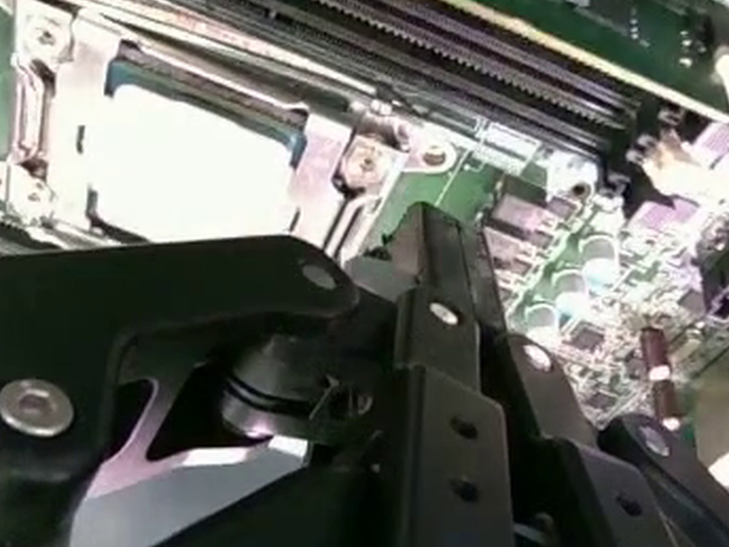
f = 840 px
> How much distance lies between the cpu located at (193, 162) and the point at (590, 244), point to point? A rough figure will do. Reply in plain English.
In the real scene, the cpu located at (193, 162) and the point at (590, 244) are separated by 0.09 m, point to point.
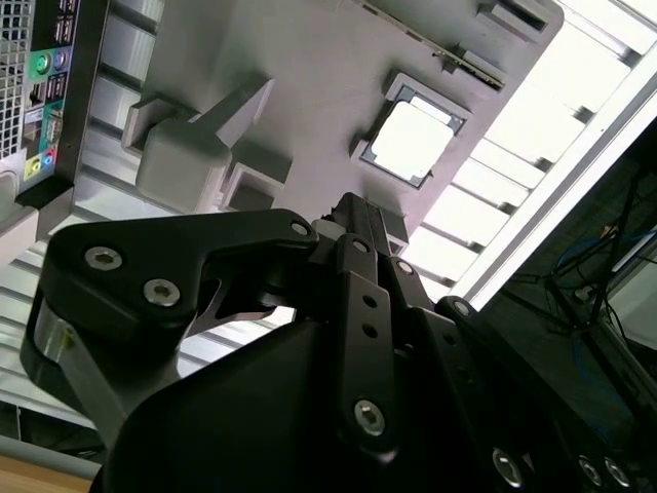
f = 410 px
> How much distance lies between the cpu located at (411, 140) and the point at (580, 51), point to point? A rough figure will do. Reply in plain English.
In the real scene, the cpu located at (411, 140) and the point at (580, 51) are separated by 0.12 m, point to point.
